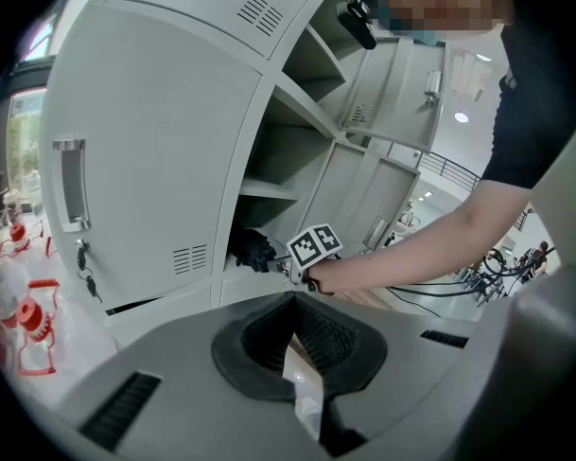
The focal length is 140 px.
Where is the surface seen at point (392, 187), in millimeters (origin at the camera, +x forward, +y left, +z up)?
(305, -267, 108)

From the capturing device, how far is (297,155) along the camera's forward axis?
0.45m

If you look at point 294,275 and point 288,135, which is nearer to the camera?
point 294,275

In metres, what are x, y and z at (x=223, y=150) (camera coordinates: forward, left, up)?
(0.189, 0.098, 0.122)

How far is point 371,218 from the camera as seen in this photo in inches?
13.78

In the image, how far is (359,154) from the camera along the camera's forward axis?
1.090 feet

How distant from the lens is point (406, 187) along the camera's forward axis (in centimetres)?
28.6

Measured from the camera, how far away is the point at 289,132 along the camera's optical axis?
45.7 centimetres

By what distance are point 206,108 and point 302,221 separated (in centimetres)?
38.6

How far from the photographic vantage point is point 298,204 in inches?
18.65

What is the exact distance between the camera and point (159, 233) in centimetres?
17.6

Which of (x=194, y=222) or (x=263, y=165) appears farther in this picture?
(x=263, y=165)

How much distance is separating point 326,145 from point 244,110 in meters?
0.28

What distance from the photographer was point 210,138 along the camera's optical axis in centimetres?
16.6

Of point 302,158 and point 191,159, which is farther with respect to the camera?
point 302,158

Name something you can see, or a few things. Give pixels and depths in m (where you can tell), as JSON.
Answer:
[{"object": "umbrella", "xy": [252, 251], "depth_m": 0.375}, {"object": "handle", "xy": [73, 183]}]

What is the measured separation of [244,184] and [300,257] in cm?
23.0

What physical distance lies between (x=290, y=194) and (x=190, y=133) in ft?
1.09
